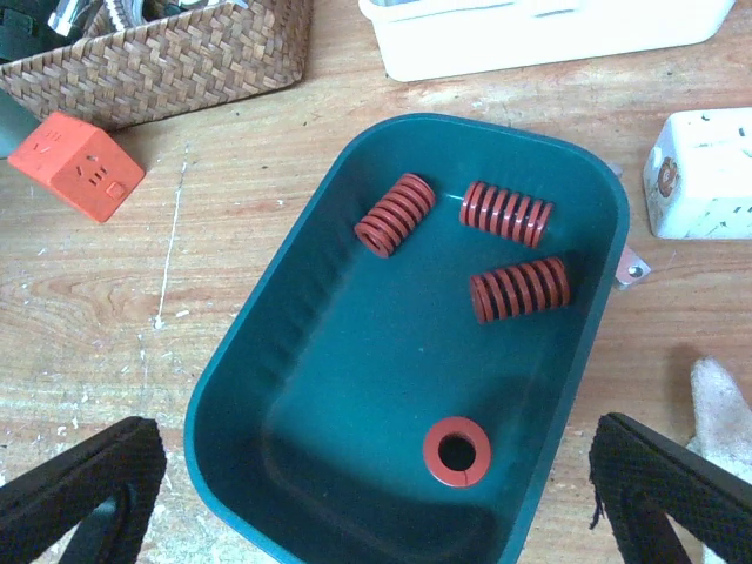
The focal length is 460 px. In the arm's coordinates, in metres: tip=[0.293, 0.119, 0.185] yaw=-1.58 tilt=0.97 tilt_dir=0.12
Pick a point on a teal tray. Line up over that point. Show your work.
Teal tray: pixel (294, 366)
Going straight down, the gripper lands at: (439, 489)
Gap right in the image ≈ -0.085 m
Gap up in the image ≈ 0.070 m
Image right, in the arm's axes = (cos(yaw), sin(yaw)) = (cos(-1.58), sin(-1.58)) = (-0.009, -1.000)
Image up, in the arm's axes = (-sin(yaw), cos(yaw)) = (1.000, -0.009)
Move = gap right × image right + gap up × image up = -0.085 × (-0.009, -1.000) + 0.070 × (1.000, -0.009) = (0.071, 0.084) m
New position = tip + move = (0.293, 0.119) + (0.071, 0.084) = (0.364, 0.203) m
Distance to move = √(0.071² + 0.084²) = 0.110 m
Already lined up (within 0.02 m)? 0.110 ≥ 0.02, so no
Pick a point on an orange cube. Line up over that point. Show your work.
Orange cube: pixel (85, 165)
Going straight down, the gripper lands at: (439, 489)
Gap right in the image ≈ -0.257 m
Gap up in the image ≈ 0.229 m
Image right, in the arm's axes = (cos(yaw), sin(yaw)) = (cos(-1.58), sin(-1.58)) = (-0.009, -1.000)
Image up, in the arm's axes = (-sin(yaw), cos(yaw)) = (1.000, -0.009)
Move = gap right × image right + gap up × image up = -0.257 × (-0.009, -1.000) + 0.229 × (1.000, -0.009) = (0.231, 0.255) m
New position = tip + move = (0.293, 0.119) + (0.231, 0.255) = (0.524, 0.374) m
Distance to move = √(0.231² + 0.255²) = 0.344 m
Already lined up (within 0.02 m)? 0.344 ≥ 0.02, so no
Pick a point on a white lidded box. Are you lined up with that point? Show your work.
White lidded box: pixel (529, 29)
Going straight down, the gripper lands at: (439, 489)
Gap right in the image ≈ 0.088 m
Gap up in the image ≈ 0.303 m
Image right, in the arm's axes = (cos(yaw), sin(yaw)) = (cos(-1.58), sin(-1.58)) = (-0.009, -1.000)
Image up, in the arm's axes = (-sin(yaw), cos(yaw)) = (1.000, -0.009)
Move = gap right × image right + gap up × image up = 0.088 × (-0.009, -1.000) + 0.303 × (1.000, -0.009) = (0.302, -0.091) m
New position = tip + move = (0.293, 0.119) + (0.302, -0.091) = (0.595, 0.028) m
Distance to move = √(0.302² + (-0.091)²) = 0.315 m
Lined up (within 0.02 m)? 0.315 ≥ 0.02, so no
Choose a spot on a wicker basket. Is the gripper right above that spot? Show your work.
Wicker basket: pixel (165, 60)
Going straight down, the gripper lands at: (439, 489)
Gap right in the image ≈ -0.197 m
Gap up in the image ≈ 0.313 m
Image right, in the arm's axes = (cos(yaw), sin(yaw)) = (cos(-1.58), sin(-1.58)) = (-0.009, -1.000)
Image up, in the arm's axes = (-sin(yaw), cos(yaw)) = (1.000, -0.009)
Move = gap right × image right + gap up × image up = -0.197 × (-0.009, -1.000) + 0.313 × (1.000, -0.009) = (0.315, 0.194) m
New position = tip + move = (0.293, 0.119) + (0.315, 0.194) = (0.608, 0.313) m
Distance to move = √(0.315² + 0.194²) = 0.370 m
Lined up (within 0.02 m)? 0.370 ≥ 0.02, so no
